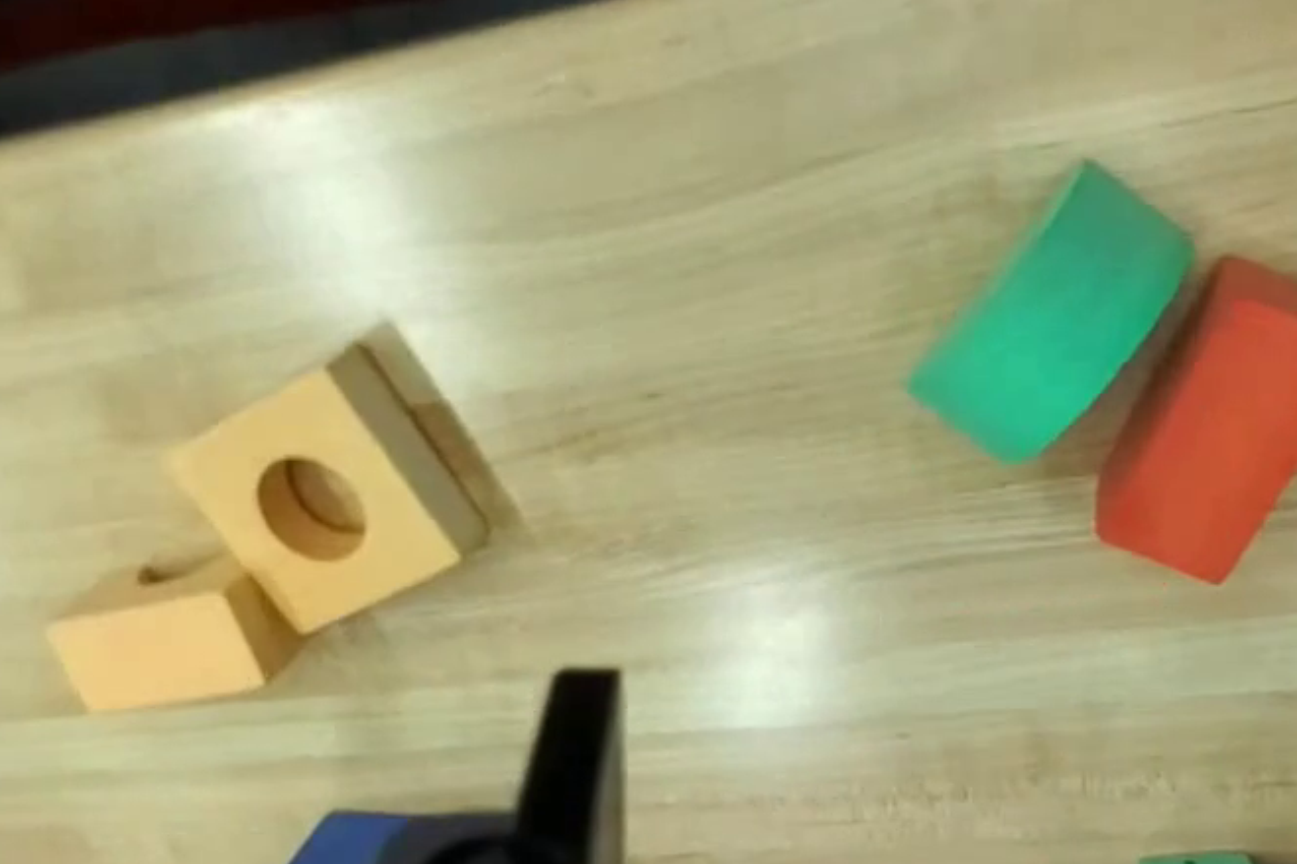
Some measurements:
From one end to the other, the green block at x=1046, y=337 is roughly 75 mm.
